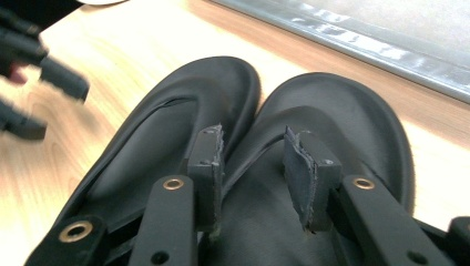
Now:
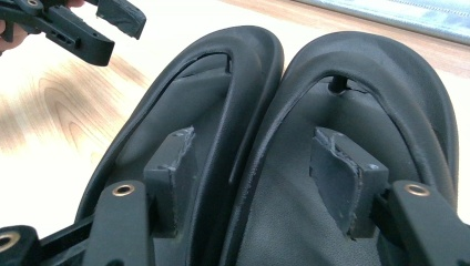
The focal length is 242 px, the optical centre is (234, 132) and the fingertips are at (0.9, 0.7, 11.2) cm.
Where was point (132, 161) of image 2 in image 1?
[103, 195]
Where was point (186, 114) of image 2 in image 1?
[156, 152]
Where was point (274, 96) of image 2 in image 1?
[243, 138]
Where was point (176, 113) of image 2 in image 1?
[148, 150]
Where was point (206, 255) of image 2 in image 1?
out of view
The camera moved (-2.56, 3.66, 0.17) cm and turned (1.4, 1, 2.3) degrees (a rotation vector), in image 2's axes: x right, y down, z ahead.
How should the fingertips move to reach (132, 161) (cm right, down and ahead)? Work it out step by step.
In image 1: (103, 195)
Lens distortion: small
Corrected for the turn = (103, 195) rotated by (-1.4, -1, -2.3) degrees = (99, 207)
Parallax in y = 207 - 161 = 46 px
Pixels from centre = 207 - 132 = 75 px
Depth = (focal length * move down - pixels from centre * move ahead) / parallax = (242 * 3.66 - 75 * 0.17) / 46 = (885.72 - 12.75) / 46 = 872.97 / 46 = 19.0 cm
Right of the camera = (x - centre x) * depth / focal length = (132 - 234) * 19.0 / 242 = -8.0 cm
Down from the camera = (y - centre y) * depth / focal length = (161 - 132) * 19.0 / 242 = 2.3 cm
From the fingertips = (right, down, depth) - fingertips = (-8.0, 2.3, 19.0) - (0.9, 0.7, 11.2) = (-8.9, 1.6, 7.8) cm
Between the fingers? no
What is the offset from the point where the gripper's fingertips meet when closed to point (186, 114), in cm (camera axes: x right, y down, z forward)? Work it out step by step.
In image 1: (156, 152)
Lens distortion: small
Corrected for the turn = (156, 152) rotated by (-1.4, -1, -2.3) degrees = (152, 161)
Parallax in y = 161 - 114 = 47 px
Pixels from centre = 161 - 132 = 29 px
Depth = (focal length * move down - pixels from centre * move ahead) / parallax = (242 * 3.66 - 29 * 0.17) / 47 = (885.72 - 4.93) / 47 = 880.79 / 47 = 18.7 cm
Right of the camera = (x - centre x) * depth / focal length = (186 - 234) * 18.7 / 242 = -3.7 cm
Down from the camera = (y - centre y) * depth / focal length = (114 - 132) * 18.7 / 242 = -1.4 cm
From the fingertips = (right, down, depth) - fingertips = (-3.7, -1.4, 18.7) - (0.9, 0.7, 11.2) = (-4.6, -2.1, 7.5) cm
Between the fingers? no
